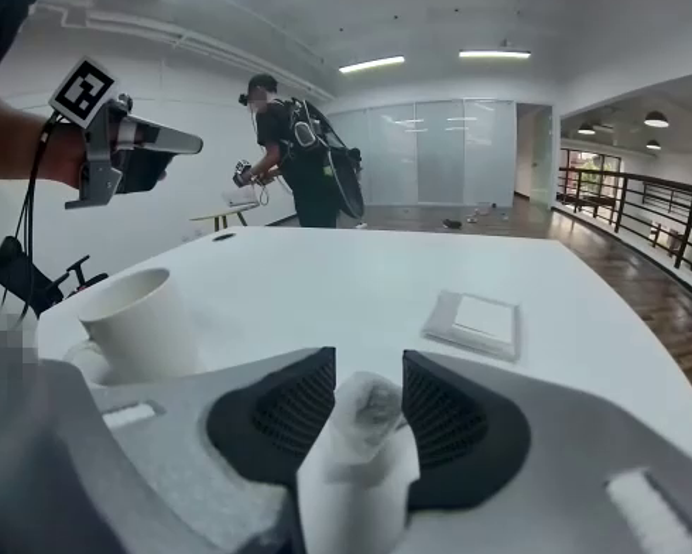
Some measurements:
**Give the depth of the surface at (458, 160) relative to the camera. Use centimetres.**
344.5 centimetres or so.

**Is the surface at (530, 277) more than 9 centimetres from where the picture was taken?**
yes

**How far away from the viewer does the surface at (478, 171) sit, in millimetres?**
It's roughly 3382 millimetres from the lens.

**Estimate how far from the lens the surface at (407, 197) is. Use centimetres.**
418.9 centimetres, roughly.

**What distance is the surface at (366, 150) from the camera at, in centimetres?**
About 406.8 centimetres.

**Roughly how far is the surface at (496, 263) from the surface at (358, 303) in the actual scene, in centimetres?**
Close to 20.8 centimetres.

